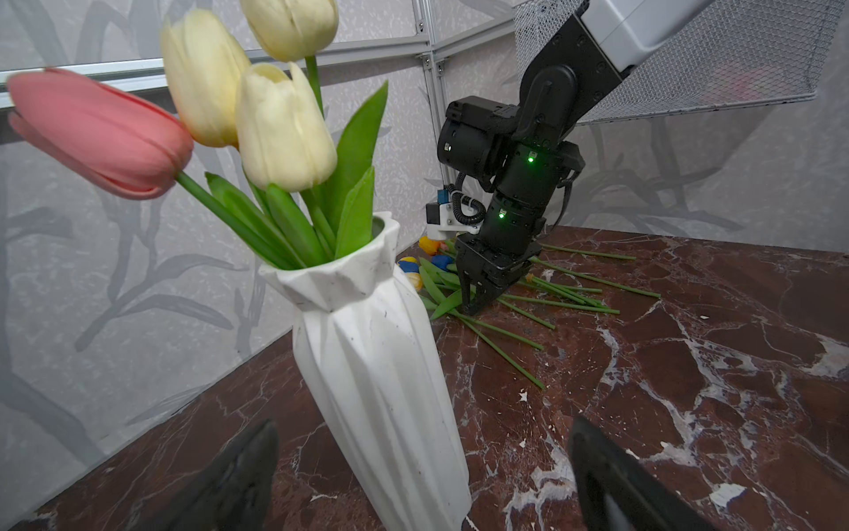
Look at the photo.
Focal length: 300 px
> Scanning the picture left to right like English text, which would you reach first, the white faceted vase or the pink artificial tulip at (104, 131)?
the pink artificial tulip
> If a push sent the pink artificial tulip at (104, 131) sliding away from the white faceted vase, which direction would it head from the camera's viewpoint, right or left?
left
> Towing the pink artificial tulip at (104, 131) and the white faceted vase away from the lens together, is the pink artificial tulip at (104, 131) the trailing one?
yes
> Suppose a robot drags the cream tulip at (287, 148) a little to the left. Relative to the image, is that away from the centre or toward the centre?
away from the centre
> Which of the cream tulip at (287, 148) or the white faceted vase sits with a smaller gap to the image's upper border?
the cream tulip
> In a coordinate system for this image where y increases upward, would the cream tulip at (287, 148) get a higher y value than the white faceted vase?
yes
